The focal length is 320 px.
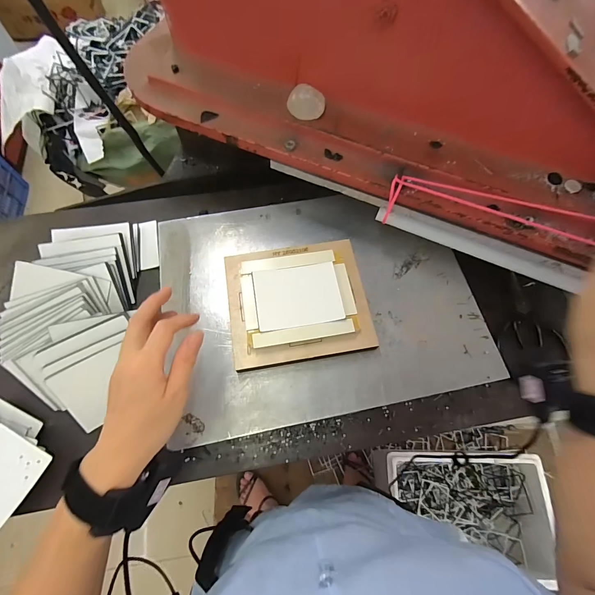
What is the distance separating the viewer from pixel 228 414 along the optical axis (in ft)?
1.267

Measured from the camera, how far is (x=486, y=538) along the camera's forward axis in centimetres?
104.8

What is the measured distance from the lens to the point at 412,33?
1.185ft

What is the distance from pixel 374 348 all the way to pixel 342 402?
0.079 metres

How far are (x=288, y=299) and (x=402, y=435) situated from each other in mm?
222

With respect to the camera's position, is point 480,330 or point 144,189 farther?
point 144,189

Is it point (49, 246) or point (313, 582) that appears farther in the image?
point (49, 246)

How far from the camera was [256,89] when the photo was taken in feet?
1.456

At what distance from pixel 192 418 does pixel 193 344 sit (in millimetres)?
125

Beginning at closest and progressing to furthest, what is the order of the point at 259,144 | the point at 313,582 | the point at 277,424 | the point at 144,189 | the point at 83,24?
the point at 313,582 → the point at 277,424 → the point at 259,144 → the point at 144,189 → the point at 83,24

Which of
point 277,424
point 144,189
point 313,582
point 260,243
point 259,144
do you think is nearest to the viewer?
point 313,582

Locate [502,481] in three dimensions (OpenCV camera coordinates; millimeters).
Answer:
(676, 610, 1074)

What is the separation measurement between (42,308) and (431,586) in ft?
1.593

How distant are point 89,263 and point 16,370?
0.152m

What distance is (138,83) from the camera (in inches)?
18.08

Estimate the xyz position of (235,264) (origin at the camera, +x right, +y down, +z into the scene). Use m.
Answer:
(-0.085, -0.045, 0.444)

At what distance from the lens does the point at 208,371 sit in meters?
0.411

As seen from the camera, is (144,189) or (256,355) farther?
(144,189)

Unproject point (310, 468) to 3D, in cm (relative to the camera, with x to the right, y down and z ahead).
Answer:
(4.9, 62.7, 118.9)

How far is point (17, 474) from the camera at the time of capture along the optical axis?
14.09 inches

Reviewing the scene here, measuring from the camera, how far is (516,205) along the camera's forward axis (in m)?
0.384

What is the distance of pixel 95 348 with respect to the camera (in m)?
0.394

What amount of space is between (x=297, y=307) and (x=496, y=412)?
0.285 meters
